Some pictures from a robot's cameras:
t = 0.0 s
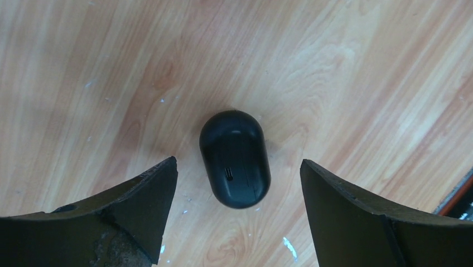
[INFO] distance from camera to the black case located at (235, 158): 0.142 metres.
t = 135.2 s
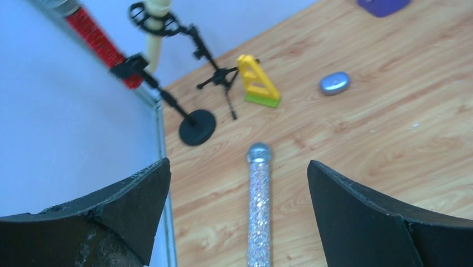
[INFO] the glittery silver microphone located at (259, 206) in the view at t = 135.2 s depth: 0.432 metres.
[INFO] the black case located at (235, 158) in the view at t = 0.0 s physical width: 0.038 metres.
